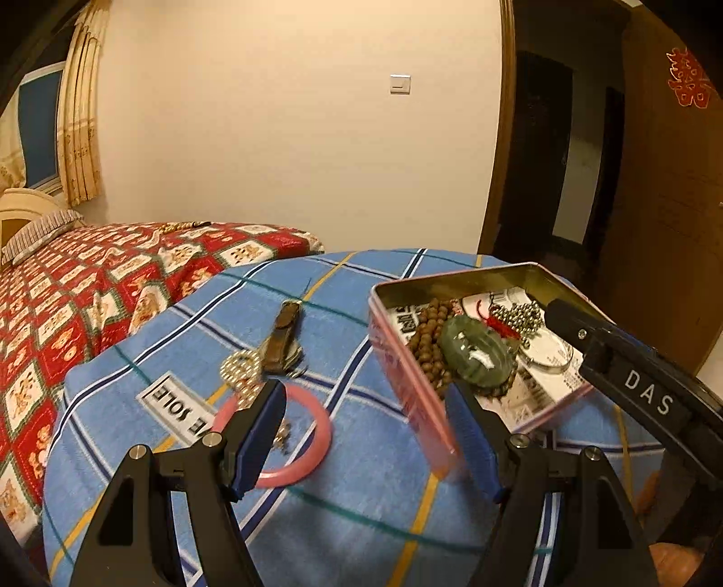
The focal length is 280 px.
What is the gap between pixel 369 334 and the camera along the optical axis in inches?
9.09

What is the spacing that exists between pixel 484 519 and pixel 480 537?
11mm

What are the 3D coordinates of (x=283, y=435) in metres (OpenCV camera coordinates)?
(-0.051, 0.078, 0.158)

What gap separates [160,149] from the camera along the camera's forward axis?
1311 millimetres

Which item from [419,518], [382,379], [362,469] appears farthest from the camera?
[382,379]

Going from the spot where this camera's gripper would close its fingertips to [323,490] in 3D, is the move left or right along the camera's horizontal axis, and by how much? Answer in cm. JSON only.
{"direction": "left", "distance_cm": 2.2}

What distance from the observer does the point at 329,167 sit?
3.993 ft

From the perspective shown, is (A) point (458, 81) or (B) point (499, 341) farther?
(A) point (458, 81)

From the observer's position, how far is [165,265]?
0.328m

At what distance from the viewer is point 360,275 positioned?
1.017 feet

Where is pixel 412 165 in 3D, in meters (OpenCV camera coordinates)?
(0.218, -0.661, 1.121)

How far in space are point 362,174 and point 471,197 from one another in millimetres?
523

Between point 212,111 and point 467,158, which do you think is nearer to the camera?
point 467,158

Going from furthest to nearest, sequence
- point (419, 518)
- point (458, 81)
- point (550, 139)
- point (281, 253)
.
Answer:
1. point (550, 139)
2. point (458, 81)
3. point (281, 253)
4. point (419, 518)

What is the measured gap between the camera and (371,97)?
97.6cm

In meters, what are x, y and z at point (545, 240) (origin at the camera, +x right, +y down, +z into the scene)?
(1.987, -0.779, 2.523)

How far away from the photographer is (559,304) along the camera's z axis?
132 millimetres

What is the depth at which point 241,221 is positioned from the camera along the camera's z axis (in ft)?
4.930

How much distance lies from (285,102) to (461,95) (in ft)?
2.753

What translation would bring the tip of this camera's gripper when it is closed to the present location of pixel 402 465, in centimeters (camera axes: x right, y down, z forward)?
(2.3, 5.6, 1.5)

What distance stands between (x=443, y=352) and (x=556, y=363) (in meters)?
0.120

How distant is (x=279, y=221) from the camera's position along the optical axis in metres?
1.449

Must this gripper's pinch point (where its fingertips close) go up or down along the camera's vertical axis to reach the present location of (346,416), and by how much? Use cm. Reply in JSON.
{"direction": "down", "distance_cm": 3.4}

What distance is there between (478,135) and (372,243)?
0.758 meters

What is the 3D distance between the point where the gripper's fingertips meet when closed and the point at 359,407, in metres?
0.056

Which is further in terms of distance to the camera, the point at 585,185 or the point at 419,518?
the point at 585,185

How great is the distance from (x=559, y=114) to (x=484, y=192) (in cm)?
207.8
